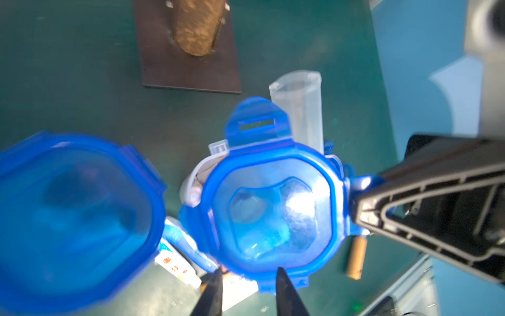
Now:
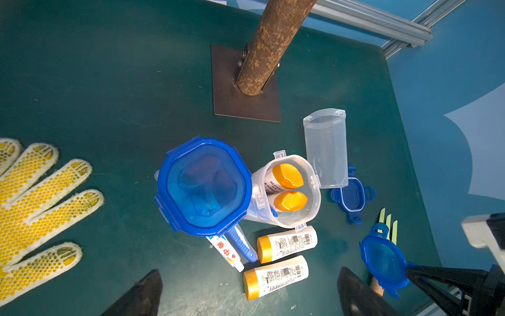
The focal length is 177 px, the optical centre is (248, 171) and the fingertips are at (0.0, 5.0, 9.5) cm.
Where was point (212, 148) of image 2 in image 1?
[78, 155]
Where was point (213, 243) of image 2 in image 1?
[157, 261]
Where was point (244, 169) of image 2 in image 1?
[151, 182]
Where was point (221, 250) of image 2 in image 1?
[168, 266]
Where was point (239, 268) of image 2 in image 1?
[195, 284]
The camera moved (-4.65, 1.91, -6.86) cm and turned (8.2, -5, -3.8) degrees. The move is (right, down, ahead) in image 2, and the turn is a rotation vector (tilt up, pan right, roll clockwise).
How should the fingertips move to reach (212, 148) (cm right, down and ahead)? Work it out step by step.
In image 1: (78, 155)
Lens distortion: small
With the camera's turn undone = (78, 155) rotated by (-8.2, 5, 3.8) degrees = (107, 171)
Parallax in x = 107 − 212 = -105 px
Pixels from centre = 107 − 248 = -141 px
Depth = (focal length × move right − pixels from centre × move ahead) ÷ parallax = (177 × (-4.65) − (-141) × (-6.86)) ÷ (-105) = (-823.05 − 967.26) ÷ (-105) = -1790.31 ÷ (-105) = 17.1 cm
Right of the camera = (x − centre x) × depth ÷ focal length = (212 − 248) × 17.1 ÷ 177 = -3.5 cm
Down from the camera = (y − centre y) × depth ÷ focal length = (148 − 171) × 17.1 ÷ 177 = -2.2 cm
From the fingertips = (right, down, depth) − fingertips = (-3.5, -2.2, 17.1) − (0.0, 5.0, 9.5) = (-3.5, -7.2, 7.6) cm
Is that point where the fingertips would close? no
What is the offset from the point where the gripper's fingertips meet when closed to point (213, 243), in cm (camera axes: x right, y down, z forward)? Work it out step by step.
In image 1: (157, 261)
Lens distortion: small
With the camera's turn undone = (157, 261) rotated by (-8.2, 5, 3.8) degrees = (162, 284)
Parallax in x = 162 − 213 = -51 px
Pixels from centre = 162 − 248 = -86 px
Depth = (focal length × move right − pixels from centre × move ahead) ÷ parallax = (177 × (-4.65) − (-86) × (-6.86)) ÷ (-51) = (-823.05 − 589.96) ÷ (-51) = -1413.01 ÷ (-51) = 27.7 cm
Right of the camera ≈ -5.5 cm
Down from the camera ≈ 10.4 cm
From the fingertips = (right, down, depth) − fingertips = (-5.5, 10.4, 27.7) − (0.0, 5.0, 9.5) = (-5.5, 5.4, 18.2) cm
Is that point where the fingertips would close? no
